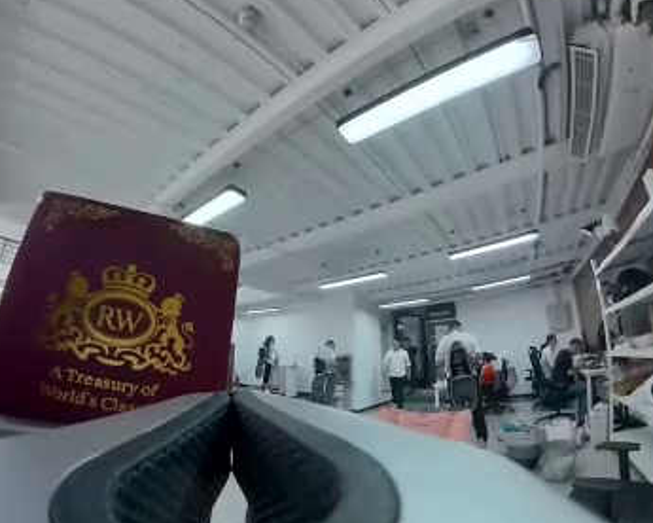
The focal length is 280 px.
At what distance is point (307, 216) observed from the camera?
351.2 cm

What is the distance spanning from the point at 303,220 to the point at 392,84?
205.7 centimetres

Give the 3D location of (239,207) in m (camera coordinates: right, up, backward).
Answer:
(-0.983, 0.632, -3.156)

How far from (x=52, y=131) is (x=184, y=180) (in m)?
1.275

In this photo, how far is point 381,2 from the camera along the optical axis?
1.251 m

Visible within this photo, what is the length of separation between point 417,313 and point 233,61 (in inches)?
258.36

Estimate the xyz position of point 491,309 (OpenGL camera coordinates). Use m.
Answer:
(3.781, -1.074, -6.512)

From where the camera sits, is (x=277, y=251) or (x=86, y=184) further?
(x=277, y=251)

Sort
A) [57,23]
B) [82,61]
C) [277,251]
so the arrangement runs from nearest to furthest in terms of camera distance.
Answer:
[57,23] < [82,61] < [277,251]

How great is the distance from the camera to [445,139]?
237.9 cm

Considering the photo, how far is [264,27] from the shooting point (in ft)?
4.261

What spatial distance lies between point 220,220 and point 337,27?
263.3 cm

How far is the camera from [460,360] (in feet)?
12.066

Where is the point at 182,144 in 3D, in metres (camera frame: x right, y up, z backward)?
(-1.135, 0.981, -2.027)

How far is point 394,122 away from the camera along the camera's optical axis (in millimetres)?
1632

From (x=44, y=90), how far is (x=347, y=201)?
3.029 metres

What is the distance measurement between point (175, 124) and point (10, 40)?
4.306 feet

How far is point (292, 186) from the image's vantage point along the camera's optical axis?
9.356 ft

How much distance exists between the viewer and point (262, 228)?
372.3 centimetres

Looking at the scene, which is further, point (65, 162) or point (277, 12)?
point (65, 162)

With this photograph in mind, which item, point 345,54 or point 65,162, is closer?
point 345,54

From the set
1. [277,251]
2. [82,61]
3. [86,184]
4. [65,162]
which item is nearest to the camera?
[82,61]

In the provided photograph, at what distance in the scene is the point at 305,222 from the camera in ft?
12.008
